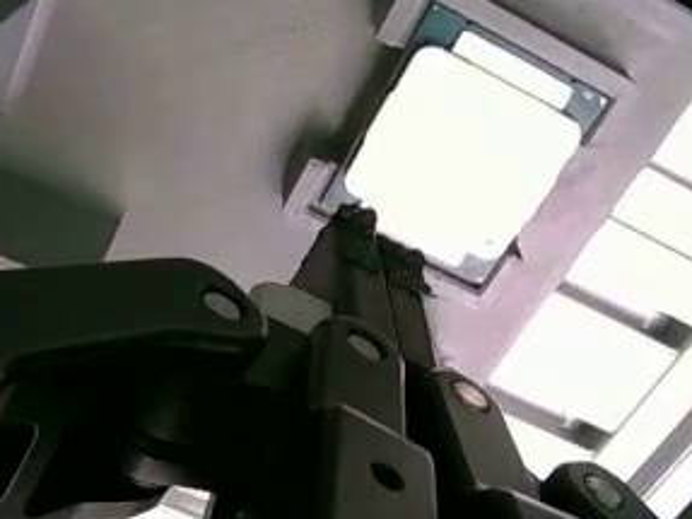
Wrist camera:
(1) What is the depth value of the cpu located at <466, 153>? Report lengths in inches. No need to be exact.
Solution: 9
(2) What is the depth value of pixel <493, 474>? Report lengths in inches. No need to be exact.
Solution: 4
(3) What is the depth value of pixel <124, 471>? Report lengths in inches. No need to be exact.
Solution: 4
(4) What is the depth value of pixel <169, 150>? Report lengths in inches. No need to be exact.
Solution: 9
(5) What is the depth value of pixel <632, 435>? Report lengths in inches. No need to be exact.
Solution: 11
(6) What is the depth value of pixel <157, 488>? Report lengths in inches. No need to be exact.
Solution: 4
